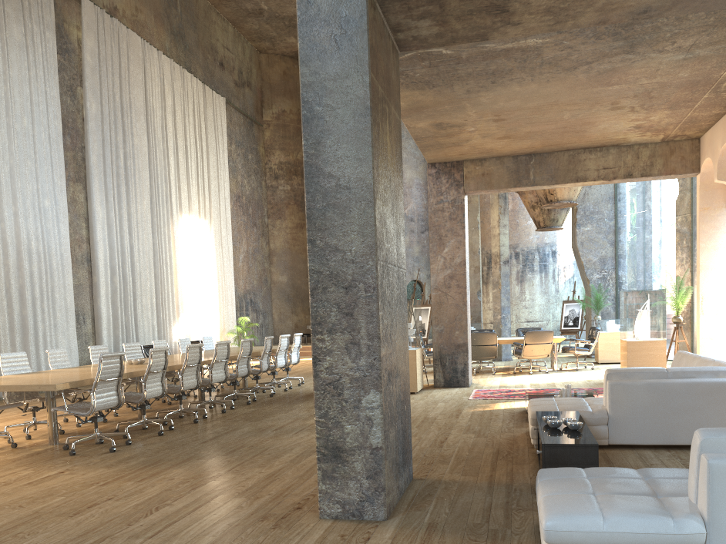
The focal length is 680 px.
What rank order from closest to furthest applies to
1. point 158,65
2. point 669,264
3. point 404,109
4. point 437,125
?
1. point 404,109
2. point 437,125
3. point 158,65
4. point 669,264

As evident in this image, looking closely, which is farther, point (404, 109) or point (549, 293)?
point (549, 293)

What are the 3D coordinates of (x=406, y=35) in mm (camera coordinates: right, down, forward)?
(305, -1651, 5082)

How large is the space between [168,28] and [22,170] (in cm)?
843

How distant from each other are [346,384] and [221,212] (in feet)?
62.3

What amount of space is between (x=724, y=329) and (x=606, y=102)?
4435mm

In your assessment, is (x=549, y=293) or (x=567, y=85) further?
(x=549, y=293)

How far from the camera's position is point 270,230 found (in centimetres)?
2708

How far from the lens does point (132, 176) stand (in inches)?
685

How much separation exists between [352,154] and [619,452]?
12.0 feet

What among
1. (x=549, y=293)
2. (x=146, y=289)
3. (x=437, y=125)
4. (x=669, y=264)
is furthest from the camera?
(x=669, y=264)

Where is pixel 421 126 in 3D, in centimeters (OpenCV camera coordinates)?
(80, -196, 967)

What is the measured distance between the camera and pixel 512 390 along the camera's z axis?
426 inches

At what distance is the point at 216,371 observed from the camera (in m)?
9.61

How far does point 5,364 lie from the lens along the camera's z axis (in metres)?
8.04

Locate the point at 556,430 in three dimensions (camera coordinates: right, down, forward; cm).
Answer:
(147, 120, 506)

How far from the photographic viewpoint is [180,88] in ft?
66.7

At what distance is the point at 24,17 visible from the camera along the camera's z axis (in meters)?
14.0

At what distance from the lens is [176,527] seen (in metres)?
4.10

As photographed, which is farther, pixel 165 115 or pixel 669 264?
pixel 669 264

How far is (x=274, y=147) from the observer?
27.4 metres

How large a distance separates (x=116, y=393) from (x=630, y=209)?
54.8m

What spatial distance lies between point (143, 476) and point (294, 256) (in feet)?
72.1
